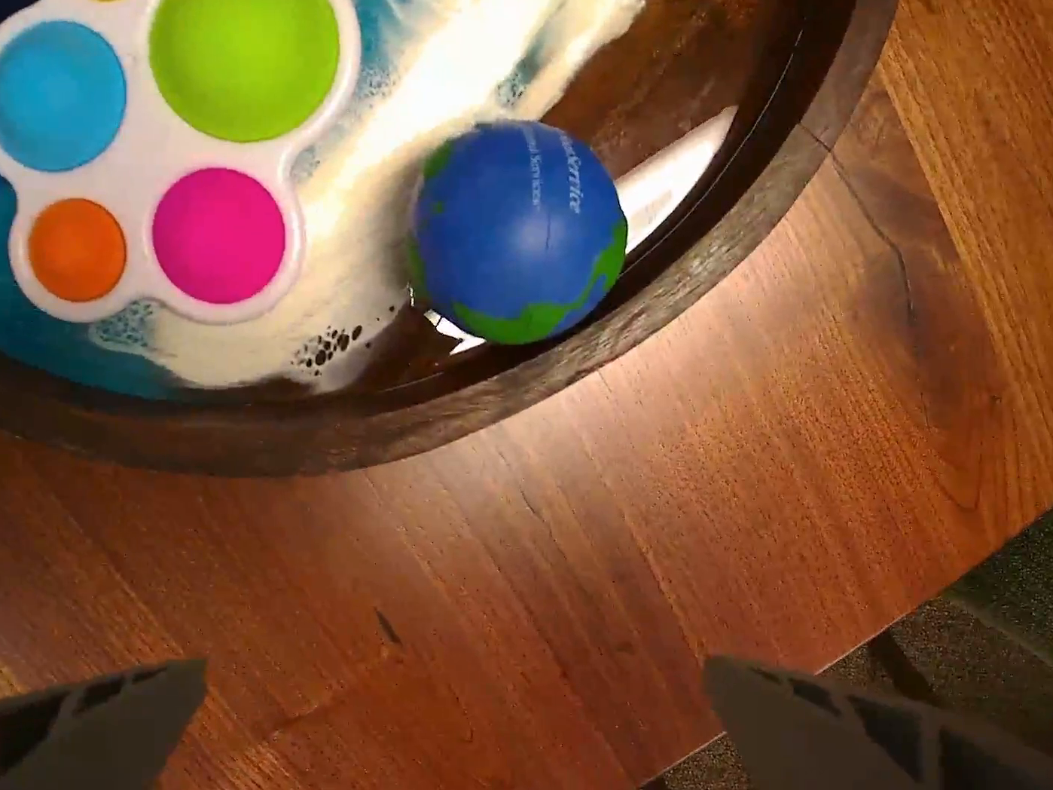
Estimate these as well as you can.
How far does the globe ball at (517,232) lie from the point of view of this shot?
(a) 19 centimeters
(b) 32 centimeters
Answer: (a) 19 centimeters
Does the globe ball at (517,232) measure less than 3 centimeters from side to side?
(a) Yes
(b) No
Answer: (b) No
